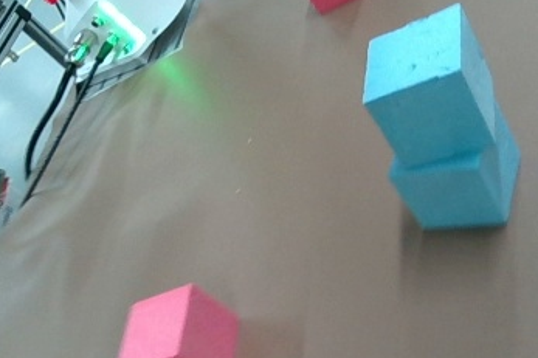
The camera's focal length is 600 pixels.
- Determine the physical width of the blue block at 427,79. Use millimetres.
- That'd be about 73 millimetres.
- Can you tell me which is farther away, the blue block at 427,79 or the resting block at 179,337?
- The resting block.
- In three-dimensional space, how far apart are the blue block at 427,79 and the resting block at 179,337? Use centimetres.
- Roughly 23 centimetres.
